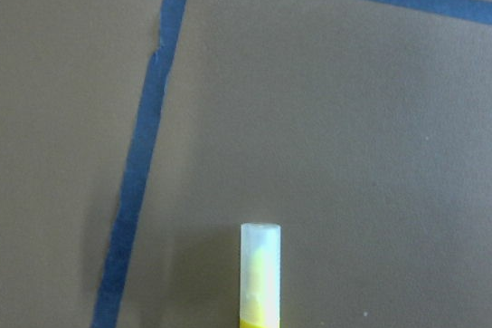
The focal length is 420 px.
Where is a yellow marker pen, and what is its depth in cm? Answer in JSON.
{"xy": [260, 282], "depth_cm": 16.3}
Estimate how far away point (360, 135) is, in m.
0.177
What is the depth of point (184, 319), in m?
0.171
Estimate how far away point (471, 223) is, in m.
0.175
